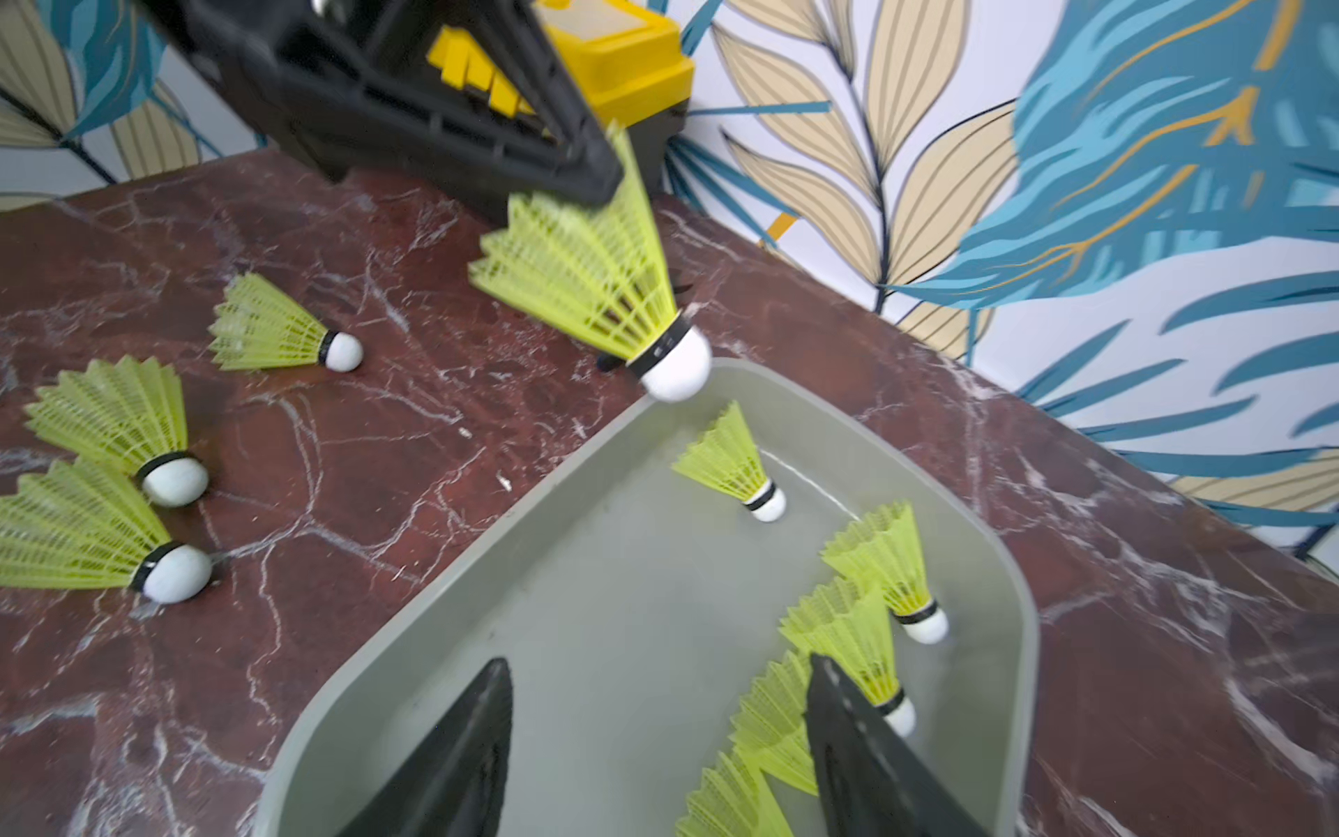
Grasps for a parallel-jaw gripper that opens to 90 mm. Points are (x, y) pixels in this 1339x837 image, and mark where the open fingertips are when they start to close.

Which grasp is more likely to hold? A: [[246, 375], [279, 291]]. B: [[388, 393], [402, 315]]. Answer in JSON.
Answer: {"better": "A", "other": "misses"}

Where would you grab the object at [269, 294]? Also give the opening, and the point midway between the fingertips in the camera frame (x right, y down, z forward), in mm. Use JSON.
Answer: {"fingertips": [[188, 354], [338, 320]], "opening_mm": 87, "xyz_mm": [-271, -50, 326]}

